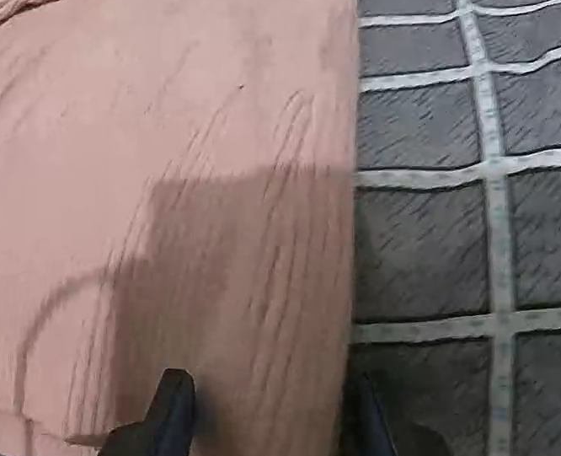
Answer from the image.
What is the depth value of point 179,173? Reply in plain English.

Its depth is about 14.6 cm.

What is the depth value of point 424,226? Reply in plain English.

Its depth is about 12.0 cm.

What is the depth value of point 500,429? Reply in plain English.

Its depth is about 9.9 cm.

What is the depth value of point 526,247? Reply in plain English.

Its depth is about 11.0 cm.

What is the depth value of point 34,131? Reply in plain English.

Its depth is about 18.6 cm.

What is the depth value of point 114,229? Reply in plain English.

Its depth is about 14.3 cm.

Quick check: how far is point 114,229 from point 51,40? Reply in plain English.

16.0 cm

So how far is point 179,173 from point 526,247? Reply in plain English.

About 9.5 cm apart.

